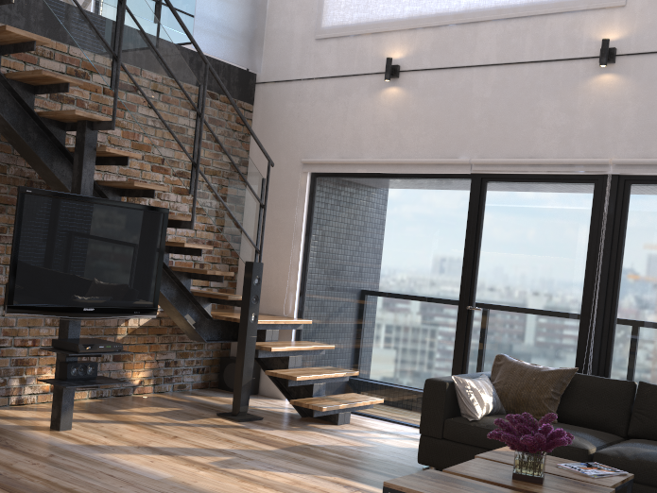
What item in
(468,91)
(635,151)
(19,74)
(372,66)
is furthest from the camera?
(372,66)

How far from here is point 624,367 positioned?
592 centimetres

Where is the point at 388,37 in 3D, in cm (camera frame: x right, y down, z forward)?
(49, -173, 710)

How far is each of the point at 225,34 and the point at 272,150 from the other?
1101 mm

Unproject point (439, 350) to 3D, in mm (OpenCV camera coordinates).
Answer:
(874, 830, 6689)

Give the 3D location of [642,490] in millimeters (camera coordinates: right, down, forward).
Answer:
(1670, 1305, 4533)

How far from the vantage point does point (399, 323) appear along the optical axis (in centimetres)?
691

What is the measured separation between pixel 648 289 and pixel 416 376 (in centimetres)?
188

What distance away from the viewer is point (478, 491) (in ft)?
11.4

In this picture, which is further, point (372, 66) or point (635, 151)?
point (372, 66)

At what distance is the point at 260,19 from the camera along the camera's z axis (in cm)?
778

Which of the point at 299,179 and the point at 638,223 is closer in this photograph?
the point at 638,223

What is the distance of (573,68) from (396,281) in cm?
210

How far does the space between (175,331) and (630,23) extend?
14.0ft

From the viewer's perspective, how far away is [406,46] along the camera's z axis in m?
7.00

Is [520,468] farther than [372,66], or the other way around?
[372,66]

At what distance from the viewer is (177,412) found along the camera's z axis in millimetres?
6309

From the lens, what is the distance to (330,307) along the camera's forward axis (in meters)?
7.30

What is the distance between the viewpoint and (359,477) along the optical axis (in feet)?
16.1

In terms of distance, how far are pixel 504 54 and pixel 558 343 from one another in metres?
2.21

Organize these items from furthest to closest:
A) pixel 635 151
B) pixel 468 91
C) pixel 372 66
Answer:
pixel 372 66 > pixel 468 91 > pixel 635 151

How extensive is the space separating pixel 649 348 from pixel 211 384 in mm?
3761

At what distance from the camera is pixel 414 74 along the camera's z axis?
6933mm
